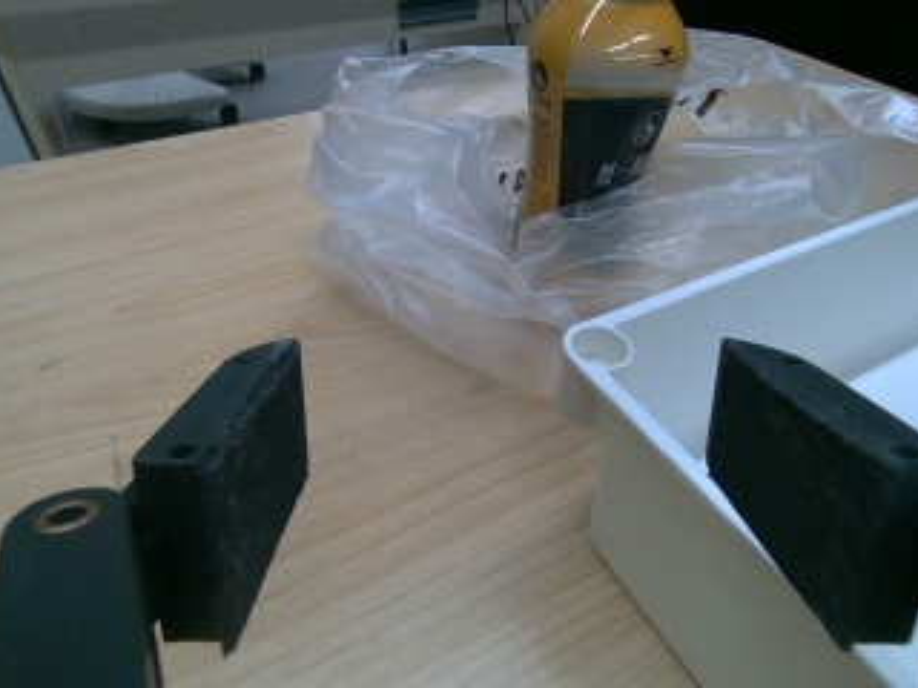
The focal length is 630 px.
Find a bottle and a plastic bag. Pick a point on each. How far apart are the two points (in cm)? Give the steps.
Bottle: pixel (609, 44), depth ≈ 20.9 cm
Plastic bag: pixel (798, 147), depth ≈ 21.0 cm
Offset in the image plane ≈ 7.3 cm
Depth offset = 21.0 − 20.9 = 0.1 cm
Total distance = √(offset in the image plane² + depth offset²) = √(7.3² + 0.1²) = 7.3 cm
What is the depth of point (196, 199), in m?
0.373
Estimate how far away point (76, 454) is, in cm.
23.5
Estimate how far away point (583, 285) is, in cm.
18.8
